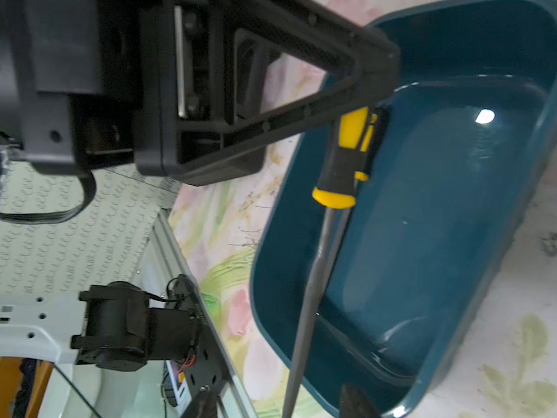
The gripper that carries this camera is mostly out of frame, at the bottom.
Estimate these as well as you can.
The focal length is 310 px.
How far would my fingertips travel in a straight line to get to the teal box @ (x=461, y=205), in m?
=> 0.193 m
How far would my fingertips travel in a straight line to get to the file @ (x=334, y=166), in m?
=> 0.080 m
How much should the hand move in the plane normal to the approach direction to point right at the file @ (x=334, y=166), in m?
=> right 0.022 m and up 0.053 m
